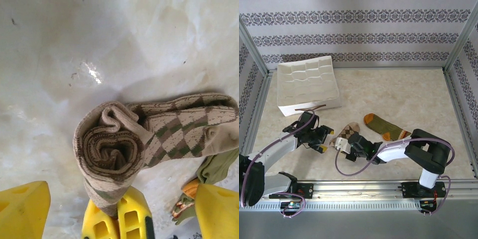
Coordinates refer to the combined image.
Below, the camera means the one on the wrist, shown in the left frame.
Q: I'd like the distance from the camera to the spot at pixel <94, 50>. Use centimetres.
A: Estimated at 10.1 cm.
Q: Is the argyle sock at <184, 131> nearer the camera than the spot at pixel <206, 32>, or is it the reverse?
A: The spot at pixel <206, 32>.
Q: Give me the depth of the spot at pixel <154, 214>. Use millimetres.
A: Estimated at 379 mm.
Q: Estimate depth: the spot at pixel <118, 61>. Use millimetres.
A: The camera is 112 mm from the spot at pixel <118, 61>.
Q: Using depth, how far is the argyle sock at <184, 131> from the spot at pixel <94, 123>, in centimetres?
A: 9.7 cm
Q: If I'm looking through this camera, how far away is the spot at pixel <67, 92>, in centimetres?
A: The camera is 11.0 cm from the spot at pixel <67, 92>.
